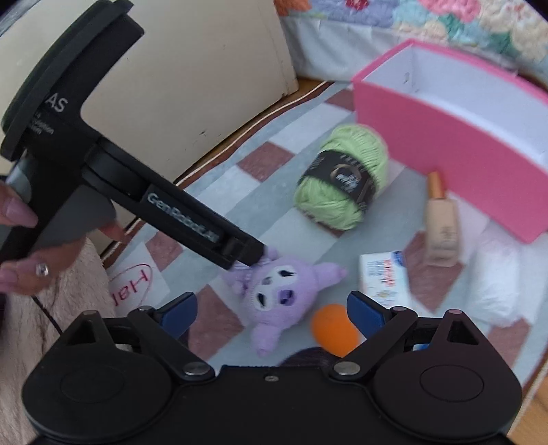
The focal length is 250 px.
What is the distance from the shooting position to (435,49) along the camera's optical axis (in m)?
0.259

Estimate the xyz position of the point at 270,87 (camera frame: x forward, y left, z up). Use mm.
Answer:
(419, 3, 278)

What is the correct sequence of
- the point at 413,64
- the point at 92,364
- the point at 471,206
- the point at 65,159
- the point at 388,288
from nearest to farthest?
the point at 92,364
the point at 65,159
the point at 388,288
the point at 471,206
the point at 413,64

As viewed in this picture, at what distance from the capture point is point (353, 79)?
0.247 meters

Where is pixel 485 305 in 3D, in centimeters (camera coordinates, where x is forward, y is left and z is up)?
(16.6, -19.6, -6.4)

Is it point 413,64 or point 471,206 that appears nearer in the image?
point 471,206

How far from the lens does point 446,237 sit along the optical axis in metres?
0.205

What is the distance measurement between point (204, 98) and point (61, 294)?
33.8cm

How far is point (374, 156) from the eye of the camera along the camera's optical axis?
0.784 feet

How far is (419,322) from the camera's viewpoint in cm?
8.1

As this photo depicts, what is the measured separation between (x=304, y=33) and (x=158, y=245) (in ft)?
1.576

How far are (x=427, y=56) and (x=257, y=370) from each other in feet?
1.564

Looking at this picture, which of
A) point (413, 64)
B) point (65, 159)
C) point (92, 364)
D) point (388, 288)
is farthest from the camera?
point (413, 64)

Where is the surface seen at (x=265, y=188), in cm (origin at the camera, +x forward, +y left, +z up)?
(33.6, 1.0, 6.4)

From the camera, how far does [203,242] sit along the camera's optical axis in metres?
0.116

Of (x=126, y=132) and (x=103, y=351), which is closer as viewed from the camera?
(x=103, y=351)

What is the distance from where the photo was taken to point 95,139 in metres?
0.082

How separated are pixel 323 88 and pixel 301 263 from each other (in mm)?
387

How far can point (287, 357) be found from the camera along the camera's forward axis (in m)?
0.223

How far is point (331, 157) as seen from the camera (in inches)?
9.38

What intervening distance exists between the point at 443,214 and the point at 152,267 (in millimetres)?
359

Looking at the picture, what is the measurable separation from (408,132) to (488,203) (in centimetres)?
12.8

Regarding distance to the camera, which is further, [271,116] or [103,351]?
[271,116]
